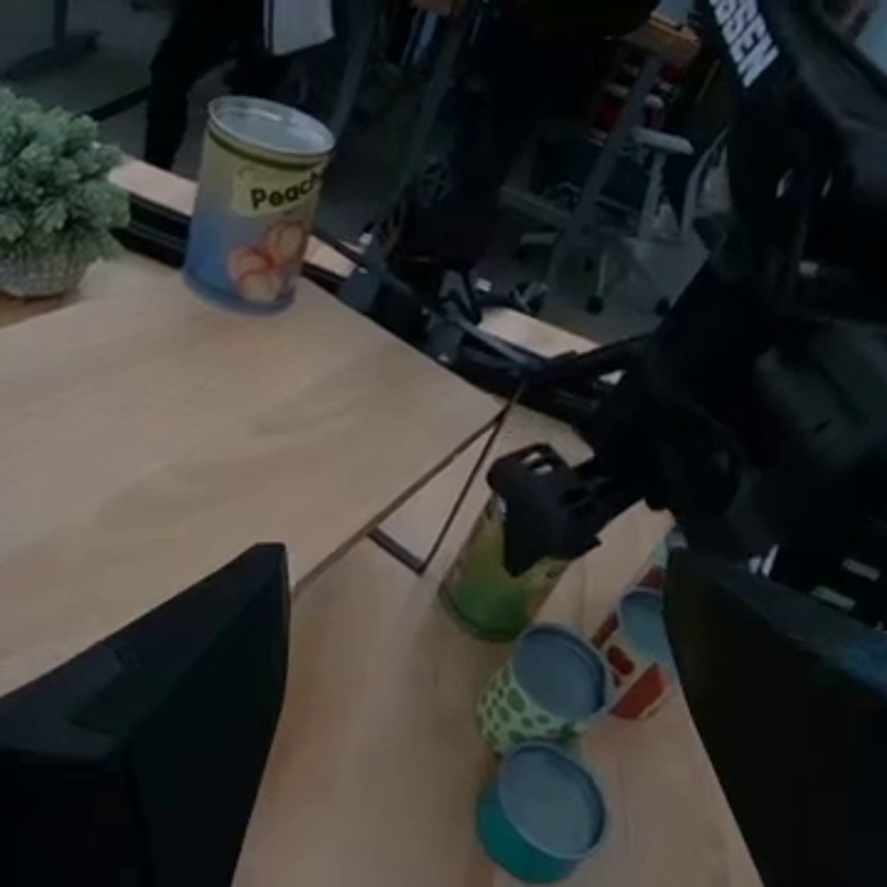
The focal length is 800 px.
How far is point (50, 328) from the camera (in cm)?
39.5
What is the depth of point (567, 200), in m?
3.75
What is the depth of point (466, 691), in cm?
48.9
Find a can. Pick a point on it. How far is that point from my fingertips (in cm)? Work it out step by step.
Where the fingertips would meet: pixel (493, 590), depth ≈ 11.0 cm
Can: pixel (269, 144), depth ≈ 40.9 cm
Ahead = object depth - fingertip depth = 40.9 - 11.0 = 29.9 cm
Right of the fingertips ≈ -8.7 cm
Down from the fingertips ≈ -17.7 cm
Distance = √(ahead² + right² + down²) = √(29.9² + (-8.7)² + (-17.7)²) = 35.8 cm
